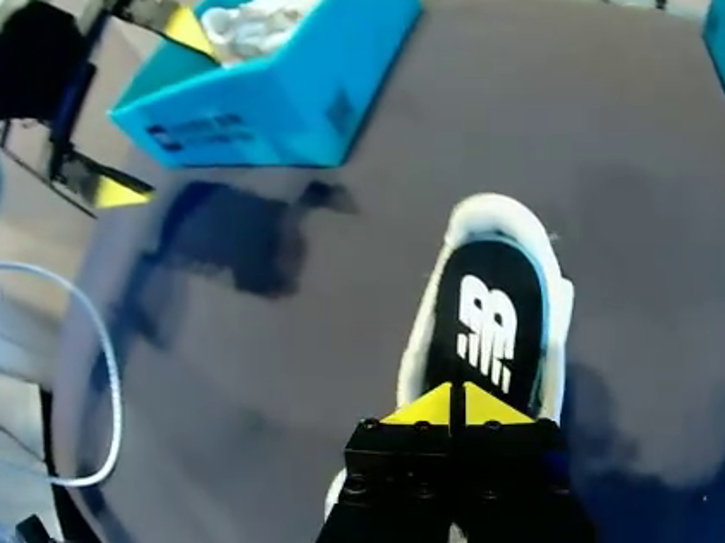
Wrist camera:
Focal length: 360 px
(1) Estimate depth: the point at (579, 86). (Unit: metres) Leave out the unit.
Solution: 0.280
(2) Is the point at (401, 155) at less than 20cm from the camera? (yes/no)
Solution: No
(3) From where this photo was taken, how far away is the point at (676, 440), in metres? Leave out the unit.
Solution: 0.160
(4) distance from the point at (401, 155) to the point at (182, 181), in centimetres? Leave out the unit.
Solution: 33.6
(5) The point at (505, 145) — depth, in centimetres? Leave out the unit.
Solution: 29.0
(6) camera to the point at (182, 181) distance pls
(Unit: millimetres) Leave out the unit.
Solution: 472
